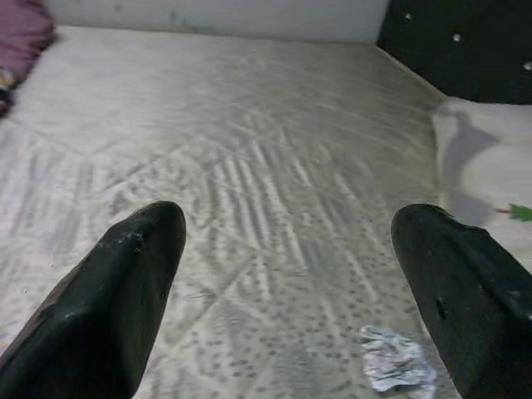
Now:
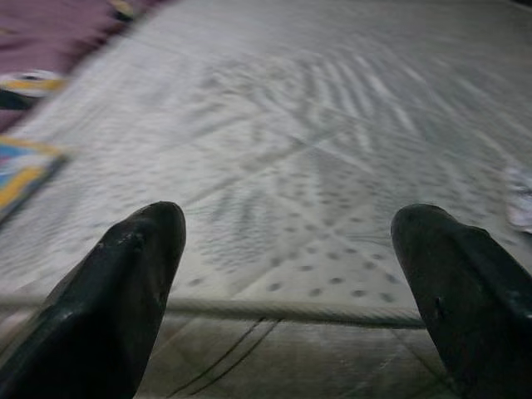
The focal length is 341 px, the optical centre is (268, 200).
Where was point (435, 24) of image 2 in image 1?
[318, 81]
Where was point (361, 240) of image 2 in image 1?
out of view
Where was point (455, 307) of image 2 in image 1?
on the gripper
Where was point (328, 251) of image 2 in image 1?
out of view
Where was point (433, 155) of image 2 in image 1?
[315, 291]
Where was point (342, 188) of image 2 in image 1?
[249, 351]
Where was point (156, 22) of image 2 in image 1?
[38, 86]
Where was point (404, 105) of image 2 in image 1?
[293, 222]
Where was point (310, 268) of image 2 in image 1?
out of view
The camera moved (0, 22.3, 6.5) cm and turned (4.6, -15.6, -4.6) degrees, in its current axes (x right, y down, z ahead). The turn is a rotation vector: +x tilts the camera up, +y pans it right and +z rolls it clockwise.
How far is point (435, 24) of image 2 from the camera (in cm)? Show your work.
In image 1: (318, 81)
Lens distortion: small
Without the rotation = (318, 81) rotated by (-4.6, 15.6, 4.6) degrees = (426, 111)
Parallax in y = 111 − 24 = 87 px
Pixels from centre = 111 − 200 = -89 px
Depth = (focal length × move down − pixels from centre × move ahead) / parallax = (341 × 22.3 − (-89) × 6.5) / 87 = (7604.3 − (-578.5)) / 87 = 8182.8 / 87 = 94.1 cm
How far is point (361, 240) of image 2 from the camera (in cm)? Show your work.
In image 1: out of view, so can't triangulate
Depth ≈ 26.1 cm
